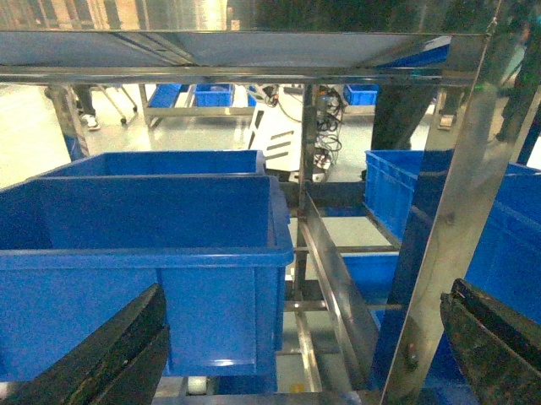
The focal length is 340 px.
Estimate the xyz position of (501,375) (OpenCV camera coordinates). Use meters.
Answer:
(0.052, 0.039, 0.080)

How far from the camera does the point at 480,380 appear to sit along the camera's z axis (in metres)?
0.088

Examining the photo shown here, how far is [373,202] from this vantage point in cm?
97.4

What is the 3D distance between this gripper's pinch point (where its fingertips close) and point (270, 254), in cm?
24.4

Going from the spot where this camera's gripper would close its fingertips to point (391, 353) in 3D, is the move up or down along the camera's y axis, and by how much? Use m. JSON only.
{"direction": "down", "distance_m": 0.110}

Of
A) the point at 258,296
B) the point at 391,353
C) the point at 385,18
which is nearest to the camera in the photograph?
the point at 385,18

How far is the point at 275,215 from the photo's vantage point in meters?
0.435

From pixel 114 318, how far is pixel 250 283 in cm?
28.1

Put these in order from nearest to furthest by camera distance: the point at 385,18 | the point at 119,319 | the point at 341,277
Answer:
the point at 119,319 → the point at 385,18 → the point at 341,277

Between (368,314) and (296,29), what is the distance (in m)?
0.412

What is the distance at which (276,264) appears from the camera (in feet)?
1.135

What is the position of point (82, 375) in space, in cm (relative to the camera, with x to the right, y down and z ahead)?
(-3.8, 3.2, 6.6)

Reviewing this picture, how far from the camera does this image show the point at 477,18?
0.170 m

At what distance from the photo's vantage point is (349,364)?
0.492 metres

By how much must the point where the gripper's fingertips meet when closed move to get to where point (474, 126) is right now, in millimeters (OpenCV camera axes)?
(106, -72, 99)

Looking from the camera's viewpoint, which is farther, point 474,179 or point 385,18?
point 474,179

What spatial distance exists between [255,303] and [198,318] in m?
0.067

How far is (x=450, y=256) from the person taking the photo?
248 mm

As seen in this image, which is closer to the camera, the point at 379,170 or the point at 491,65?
the point at 491,65

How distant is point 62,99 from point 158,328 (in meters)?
1.007

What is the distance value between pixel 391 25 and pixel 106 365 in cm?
18.7

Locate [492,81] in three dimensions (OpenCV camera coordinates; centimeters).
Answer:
(11.7, -7.1, 18.6)

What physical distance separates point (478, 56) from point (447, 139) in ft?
0.159

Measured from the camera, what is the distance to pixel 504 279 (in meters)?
0.464

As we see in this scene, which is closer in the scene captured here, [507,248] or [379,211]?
[507,248]

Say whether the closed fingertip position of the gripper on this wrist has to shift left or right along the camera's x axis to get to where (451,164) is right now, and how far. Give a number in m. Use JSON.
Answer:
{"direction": "right", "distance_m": 0.099}

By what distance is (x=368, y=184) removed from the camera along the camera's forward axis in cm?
100.0
